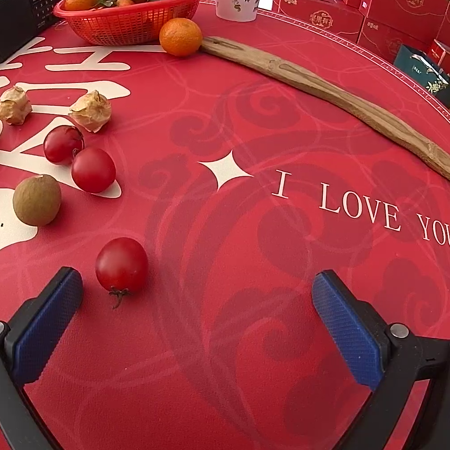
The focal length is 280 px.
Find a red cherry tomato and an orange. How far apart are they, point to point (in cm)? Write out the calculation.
Red cherry tomato: pixel (93, 167), depth ≈ 12.9 cm
Orange: pixel (179, 36), depth ≈ 20.5 cm
Gap across the image ≈ 12.4 cm
Depth gap = 20.5 − 12.9 = 7.6 cm
Distance = √(gap across the image² + depth gap²) = √(12.4² + 7.6²) = 14.5 cm
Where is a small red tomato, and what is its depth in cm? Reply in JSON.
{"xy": [122, 262], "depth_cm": 10.1}
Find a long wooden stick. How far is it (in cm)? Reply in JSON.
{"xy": [273, 66], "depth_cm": 20.5}
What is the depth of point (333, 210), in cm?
13.5
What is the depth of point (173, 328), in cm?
10.3
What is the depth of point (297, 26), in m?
0.296
